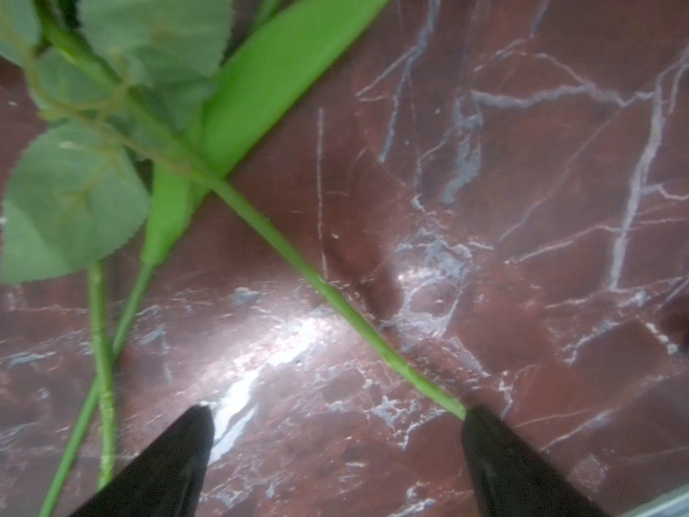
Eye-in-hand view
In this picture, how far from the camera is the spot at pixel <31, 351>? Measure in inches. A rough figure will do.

5 in

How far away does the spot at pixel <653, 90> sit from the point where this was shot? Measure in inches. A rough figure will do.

5 in

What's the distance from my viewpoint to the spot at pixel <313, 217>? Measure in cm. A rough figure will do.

11 cm

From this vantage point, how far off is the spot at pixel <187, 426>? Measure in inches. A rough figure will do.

3 in

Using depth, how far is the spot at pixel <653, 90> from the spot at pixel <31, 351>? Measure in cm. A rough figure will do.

27 cm

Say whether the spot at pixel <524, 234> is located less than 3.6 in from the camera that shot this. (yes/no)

No

